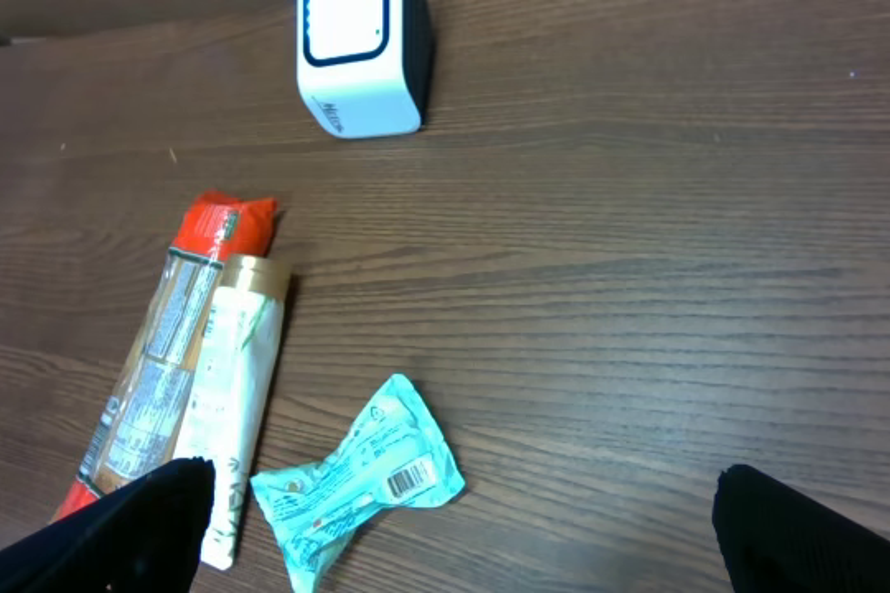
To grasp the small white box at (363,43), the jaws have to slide left.
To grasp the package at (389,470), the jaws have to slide left.
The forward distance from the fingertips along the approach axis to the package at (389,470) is 17.2 centimeters.
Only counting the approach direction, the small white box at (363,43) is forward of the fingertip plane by 35.0 centimeters.
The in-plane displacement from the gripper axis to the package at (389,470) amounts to 4.5 centimeters to the left and 15.5 centimeters down.
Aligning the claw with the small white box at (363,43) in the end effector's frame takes 7.4 centimeters to the left and 7.6 centimeters up.
